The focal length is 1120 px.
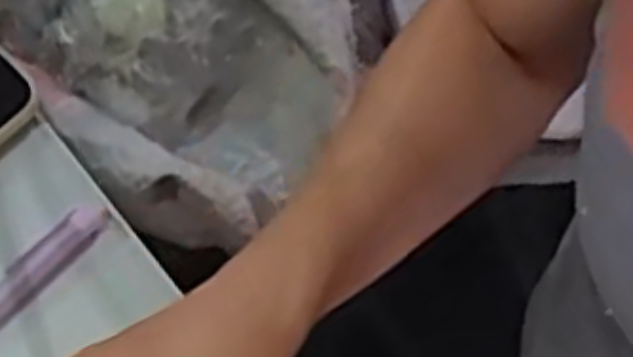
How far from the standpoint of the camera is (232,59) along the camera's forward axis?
1028 millimetres

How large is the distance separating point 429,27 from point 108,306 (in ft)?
0.604

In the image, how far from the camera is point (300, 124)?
3.379ft

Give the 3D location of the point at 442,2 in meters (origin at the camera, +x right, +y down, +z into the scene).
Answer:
(0.052, -0.074, 0.489)

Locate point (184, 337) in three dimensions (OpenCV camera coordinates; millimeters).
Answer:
(-48, 57, 403)

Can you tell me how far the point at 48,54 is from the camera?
38.57 inches

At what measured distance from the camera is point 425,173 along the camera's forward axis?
46.0 centimetres

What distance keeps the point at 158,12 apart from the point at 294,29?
0.469ft

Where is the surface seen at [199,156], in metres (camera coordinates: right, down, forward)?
(-0.109, -0.021, 1.050)

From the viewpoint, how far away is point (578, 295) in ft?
1.648

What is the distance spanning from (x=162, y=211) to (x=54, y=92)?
0.491ft

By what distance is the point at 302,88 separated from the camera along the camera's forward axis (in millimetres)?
1045

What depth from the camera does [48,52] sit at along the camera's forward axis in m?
0.980

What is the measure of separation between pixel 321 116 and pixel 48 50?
0.256 m

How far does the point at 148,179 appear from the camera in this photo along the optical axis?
0.902 meters

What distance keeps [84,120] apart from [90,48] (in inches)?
2.49

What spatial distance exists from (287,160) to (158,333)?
2.005 ft

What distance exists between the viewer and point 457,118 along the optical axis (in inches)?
18.62
